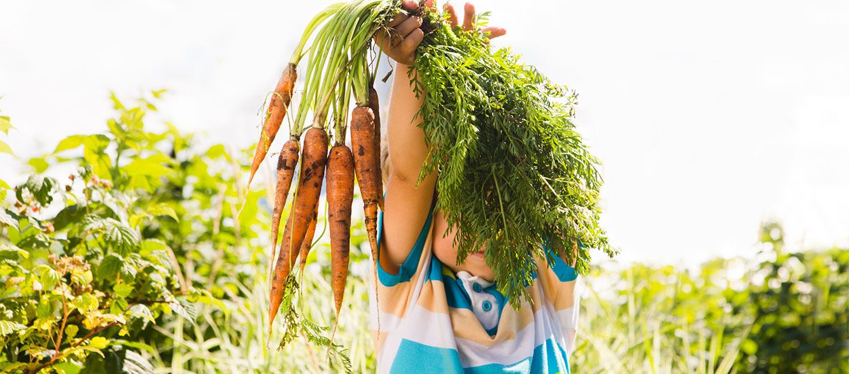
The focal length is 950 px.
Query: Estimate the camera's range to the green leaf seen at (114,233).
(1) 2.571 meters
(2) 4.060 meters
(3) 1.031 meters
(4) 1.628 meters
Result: 3
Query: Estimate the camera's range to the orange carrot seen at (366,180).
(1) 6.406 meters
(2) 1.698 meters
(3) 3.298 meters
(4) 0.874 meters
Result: 4
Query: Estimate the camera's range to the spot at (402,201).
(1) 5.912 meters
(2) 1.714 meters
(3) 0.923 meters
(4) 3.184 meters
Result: 3
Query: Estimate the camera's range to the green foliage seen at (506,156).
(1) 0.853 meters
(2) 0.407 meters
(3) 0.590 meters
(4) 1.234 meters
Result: 1
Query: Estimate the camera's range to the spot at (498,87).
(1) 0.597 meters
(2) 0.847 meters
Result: 2
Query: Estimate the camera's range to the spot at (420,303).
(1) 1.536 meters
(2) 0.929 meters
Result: 2
